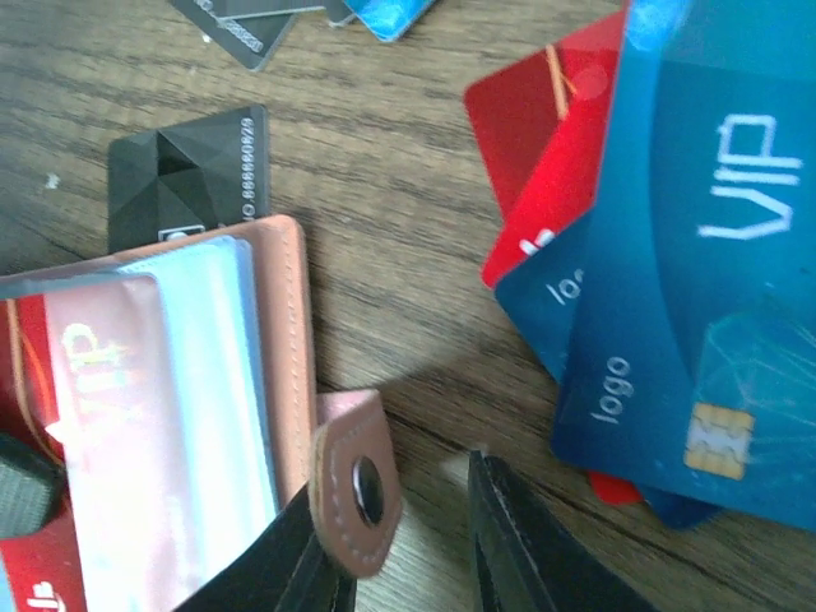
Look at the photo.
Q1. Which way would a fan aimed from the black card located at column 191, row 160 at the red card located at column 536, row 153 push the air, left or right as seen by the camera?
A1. right

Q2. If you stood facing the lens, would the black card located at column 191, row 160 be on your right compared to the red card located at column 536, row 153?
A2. yes

